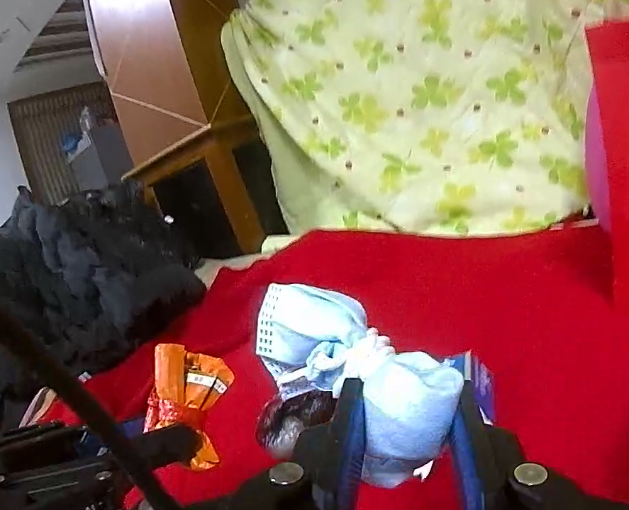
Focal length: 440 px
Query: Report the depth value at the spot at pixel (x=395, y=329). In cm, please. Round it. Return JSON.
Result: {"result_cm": 61}
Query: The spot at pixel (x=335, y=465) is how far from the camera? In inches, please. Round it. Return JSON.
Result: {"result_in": 3}
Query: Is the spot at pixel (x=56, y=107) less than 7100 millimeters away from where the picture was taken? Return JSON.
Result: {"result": true}
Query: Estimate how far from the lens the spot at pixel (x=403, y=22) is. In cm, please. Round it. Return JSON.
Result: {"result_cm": 100}
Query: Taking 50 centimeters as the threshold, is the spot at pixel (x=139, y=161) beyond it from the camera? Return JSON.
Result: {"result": true}
